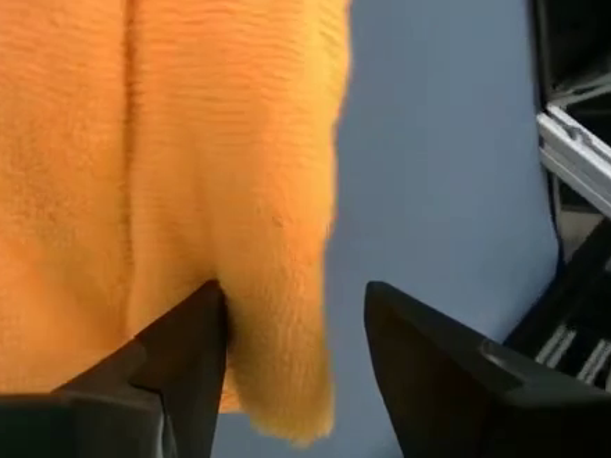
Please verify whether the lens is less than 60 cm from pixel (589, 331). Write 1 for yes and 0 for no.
1
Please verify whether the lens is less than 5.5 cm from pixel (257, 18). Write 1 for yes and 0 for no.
0
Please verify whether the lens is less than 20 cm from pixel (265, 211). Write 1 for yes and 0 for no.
1
